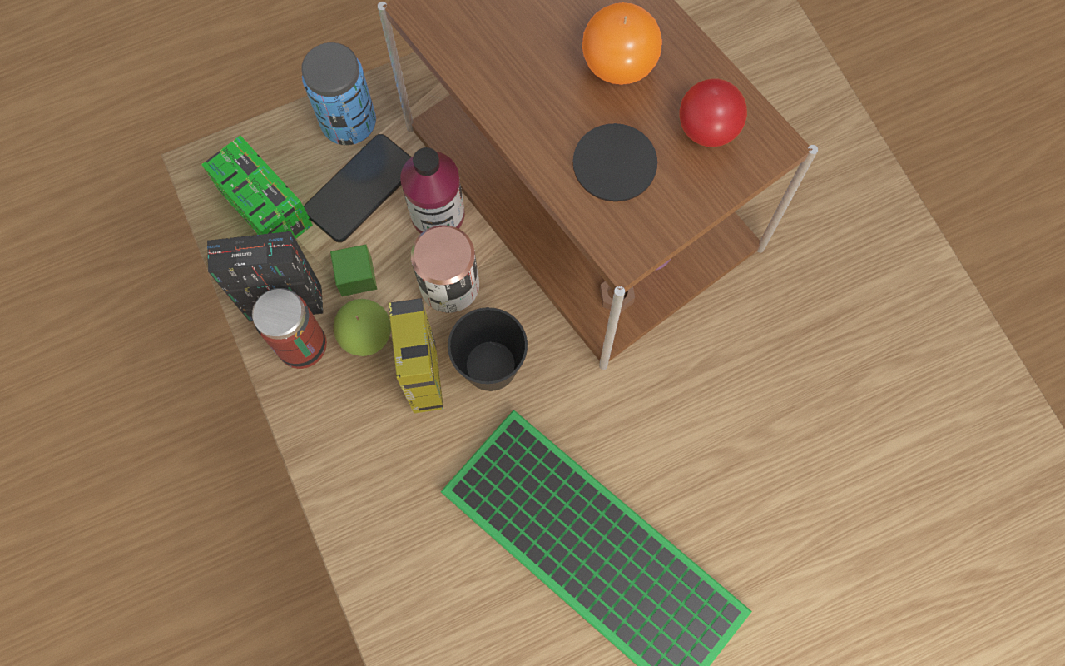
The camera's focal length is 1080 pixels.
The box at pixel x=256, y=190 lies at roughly one hundred thirty centimetres from the camera.
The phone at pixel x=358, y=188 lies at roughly one hundred thirty-eight centimetres from the camera.
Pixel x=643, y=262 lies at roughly one hundred six centimetres from the camera.
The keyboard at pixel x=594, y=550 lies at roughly one hundred twenty-four centimetres from the camera.
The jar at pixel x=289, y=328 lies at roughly one hundred nineteen centimetres from the camera.
